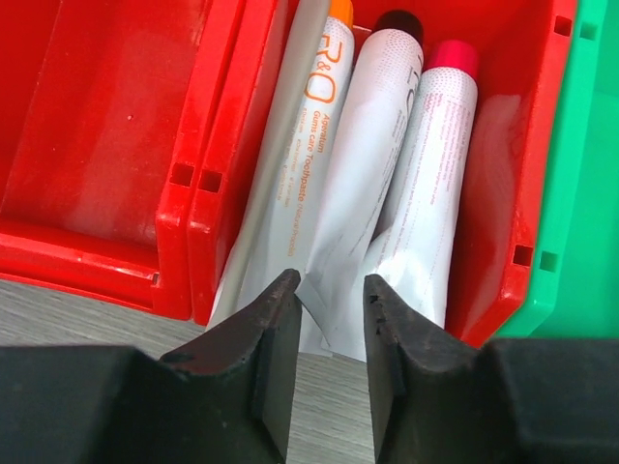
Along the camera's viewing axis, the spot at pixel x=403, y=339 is 8.5 centimetres out.
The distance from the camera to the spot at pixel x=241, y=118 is 14.5 centimetres.
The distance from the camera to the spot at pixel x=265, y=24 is 14.7 centimetres.
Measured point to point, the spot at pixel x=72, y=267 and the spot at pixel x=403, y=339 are 14.7 centimetres apart.
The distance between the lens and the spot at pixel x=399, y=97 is 17.6 centimetres.
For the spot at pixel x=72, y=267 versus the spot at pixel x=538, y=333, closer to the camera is the spot at pixel x=72, y=267.
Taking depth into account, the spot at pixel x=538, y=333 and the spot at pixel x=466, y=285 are 8.1 centimetres apart.
